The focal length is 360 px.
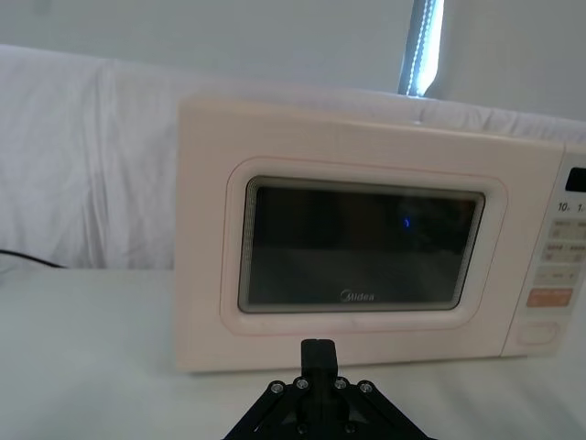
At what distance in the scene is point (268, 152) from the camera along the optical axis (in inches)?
10.83

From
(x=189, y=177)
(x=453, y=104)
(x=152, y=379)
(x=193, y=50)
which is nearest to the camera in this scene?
(x=189, y=177)

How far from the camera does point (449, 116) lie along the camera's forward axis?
2.186 ft

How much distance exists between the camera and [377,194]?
0.312 meters

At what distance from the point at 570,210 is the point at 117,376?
46.9cm

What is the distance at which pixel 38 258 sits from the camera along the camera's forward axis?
574mm

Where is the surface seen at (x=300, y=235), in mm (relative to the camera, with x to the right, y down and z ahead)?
(4, 13, 309)

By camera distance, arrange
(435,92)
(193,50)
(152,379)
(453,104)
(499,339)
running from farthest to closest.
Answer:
(435,92)
(193,50)
(453,104)
(499,339)
(152,379)

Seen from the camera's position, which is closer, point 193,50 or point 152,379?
point 152,379

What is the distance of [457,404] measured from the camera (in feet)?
1.124

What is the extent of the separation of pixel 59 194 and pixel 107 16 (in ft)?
1.218

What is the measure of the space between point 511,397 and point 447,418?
8.6 cm

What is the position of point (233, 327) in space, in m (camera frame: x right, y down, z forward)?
(-0.055, 0.096, 0.322)

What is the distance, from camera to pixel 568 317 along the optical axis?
410 millimetres

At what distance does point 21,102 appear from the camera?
515 mm

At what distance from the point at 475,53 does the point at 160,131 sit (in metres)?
0.757

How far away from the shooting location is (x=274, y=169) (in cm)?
28.0

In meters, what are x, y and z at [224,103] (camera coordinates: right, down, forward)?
(-0.051, -0.083, 0.258)

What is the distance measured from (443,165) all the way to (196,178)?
207 mm

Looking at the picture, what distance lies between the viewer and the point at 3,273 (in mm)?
488

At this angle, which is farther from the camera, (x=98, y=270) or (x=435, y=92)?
(x=435, y=92)

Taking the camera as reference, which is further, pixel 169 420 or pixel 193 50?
pixel 193 50

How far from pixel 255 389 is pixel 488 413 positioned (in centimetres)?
21.9
